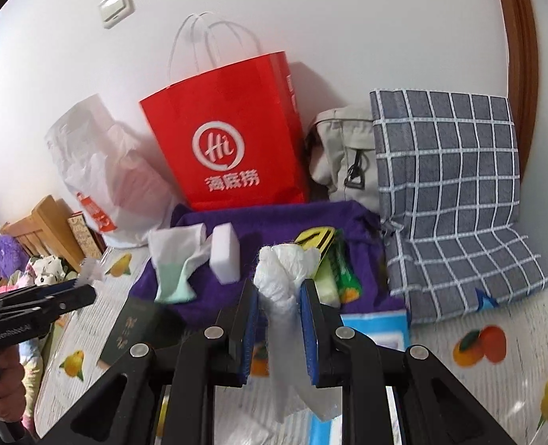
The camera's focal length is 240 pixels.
How far do you reckon the surface at 431,134 is from the surface at 397,102? (in millimetres) Roughly is fine. 61
From this vantage point, how far off is the crumpled white plastic bag near 281,271? (in millimetres) Roughly is fine. 116
Do you think the surface at 397,102 or the surface at 230,140 is closer to the camera? surface at 397,102
Give me the direct distance from the surface at 365,87 to the crumpled white plastic bag near 281,271. (in millimetres) Roughly is fine. 406
What is the depth value of the surface at 239,282? (in millimetres) Roughly is fine. 350
For this image, is the camera closer to the surface at 286,309 or not, when compared with the surface at 431,134? yes
For this image, determine the depth of the surface at 365,87. (in millimetres) Roughly is fine. 374
